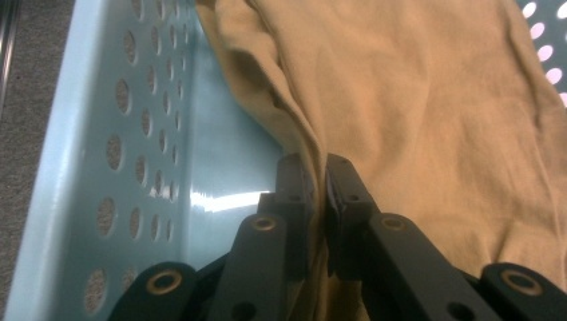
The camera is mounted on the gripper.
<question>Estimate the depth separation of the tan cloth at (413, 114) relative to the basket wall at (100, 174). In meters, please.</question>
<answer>0.062 metres</answer>
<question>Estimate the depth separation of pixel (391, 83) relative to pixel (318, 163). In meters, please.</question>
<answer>0.036 metres</answer>
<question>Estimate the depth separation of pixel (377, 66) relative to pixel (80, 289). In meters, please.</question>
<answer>0.082 metres</answer>
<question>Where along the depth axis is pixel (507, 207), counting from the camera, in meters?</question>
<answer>0.113 metres</answer>
